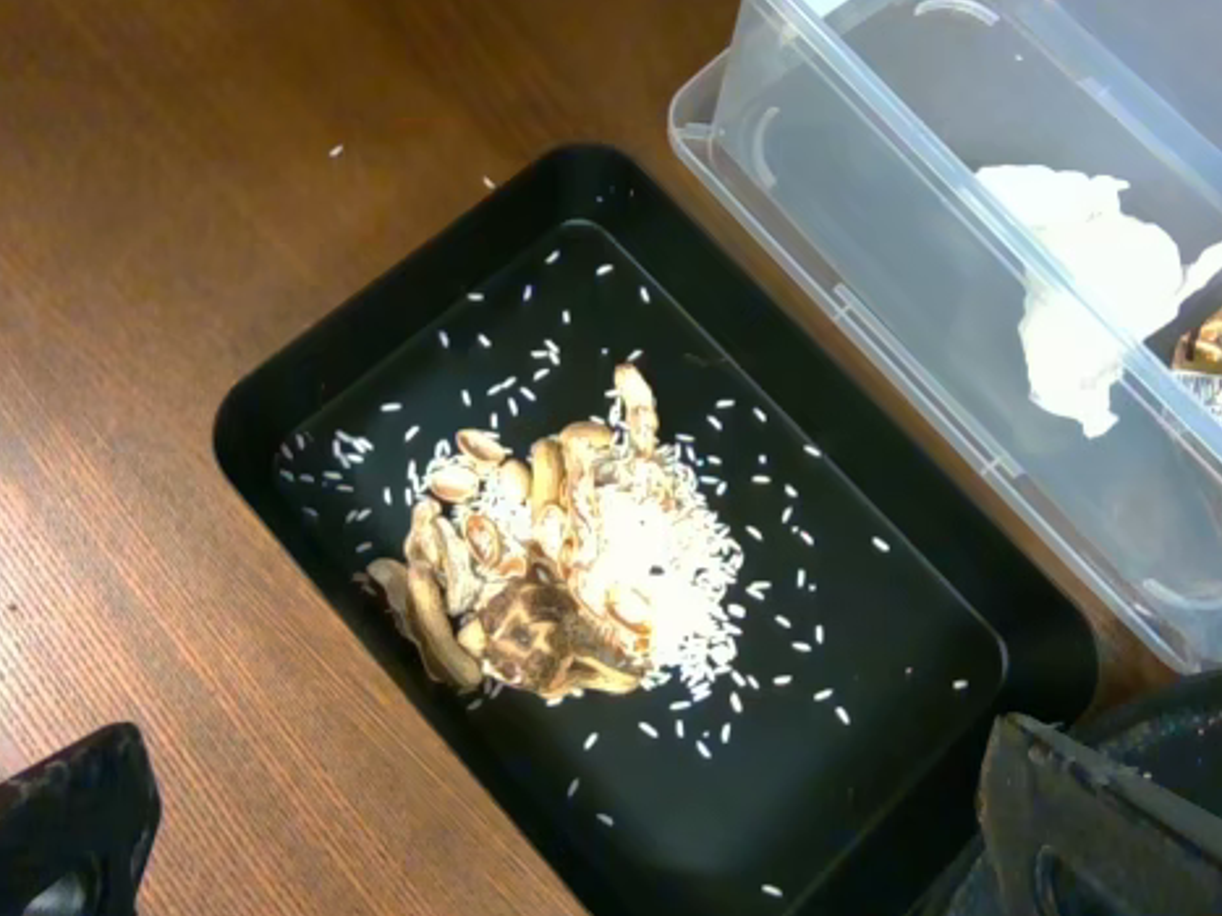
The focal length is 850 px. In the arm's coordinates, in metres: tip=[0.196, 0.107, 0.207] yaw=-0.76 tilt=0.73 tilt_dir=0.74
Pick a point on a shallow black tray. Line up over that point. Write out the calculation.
Shallow black tray: pixel (820, 812)
Spot straight below the gripper: (530, 723)
Gap right in the image ≈ 0.105 m
Gap up in the image ≈ -0.030 m
Image right, in the arm's axes = (cos(yaw), sin(yaw)) = (cos(-0.76), sin(-0.76)) = (0.725, -0.689)
Image up, in the arm's axes = (-sin(yaw), cos(yaw)) = (0.689, 0.725)
Move = gap right × image right + gap up × image up = 0.105 × (0.725, -0.689) + (-0.030) × (0.689, 0.725) = (0.055, -0.094) m
Target = tip + move = (0.196, 0.107) + (0.055, -0.094) = (0.251, 0.013) m
Length of the move = √(0.055² + (-0.094)²) = 0.109 m
Already lined up (within 0.02 m)? 0.109 ≥ 0.02, so no
